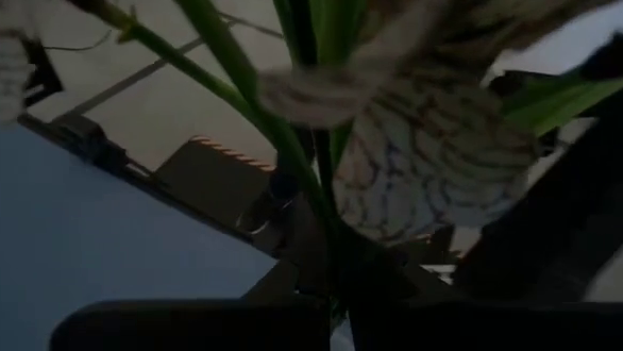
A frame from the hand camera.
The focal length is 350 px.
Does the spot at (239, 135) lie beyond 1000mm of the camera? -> yes
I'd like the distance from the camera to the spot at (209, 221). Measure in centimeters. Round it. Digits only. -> 39
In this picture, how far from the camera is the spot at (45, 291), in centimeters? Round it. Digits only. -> 32
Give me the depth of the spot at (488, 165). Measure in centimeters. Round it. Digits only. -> 5
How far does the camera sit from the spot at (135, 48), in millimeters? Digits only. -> 2057
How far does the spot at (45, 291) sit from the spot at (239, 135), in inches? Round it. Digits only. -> 55
